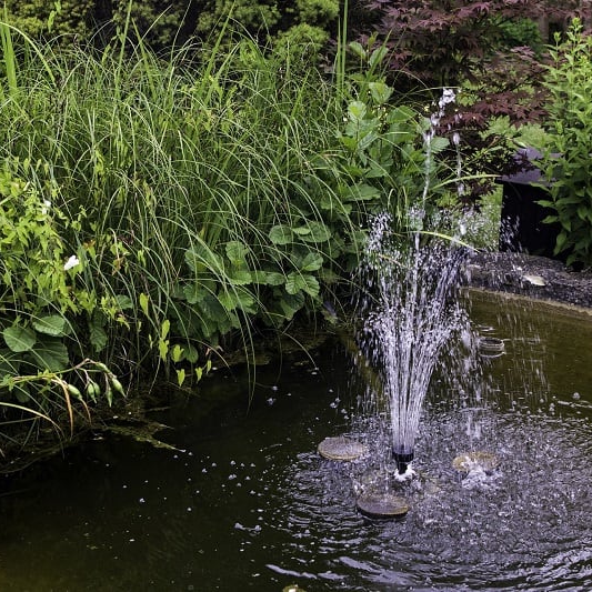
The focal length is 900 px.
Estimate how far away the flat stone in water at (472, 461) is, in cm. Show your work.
Edges: (452, 461), (497, 460)
True size ≈ 18.2 cm
Size in the image = √((497 − 452)² + (461 − 460)²) = 45 px
Distance from the camera = focal length × true size / size in the image = 900 × 18.2 / 45 = 364.0 cm
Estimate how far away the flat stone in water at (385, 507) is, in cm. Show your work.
Edges: (355, 505), (408, 506)
True size ≈ 19.4 cm
Size in the image = √((408 − 355)² + (506 − 505)²) = 53 px
Distance from the camera = focal length × true size / size in the image = 900 × 19.4 / 53 = 329.4 cm
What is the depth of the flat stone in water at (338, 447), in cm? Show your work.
Edges: (317, 447), (365, 450)
True size ≈ 19.9 cm
Size in the image = √((365 − 317)² + (450 − 447)²) = 48 px
Distance from the camera = focal length × true size / size in the image = 900 × 19.9 / 48 = 373.1 cm
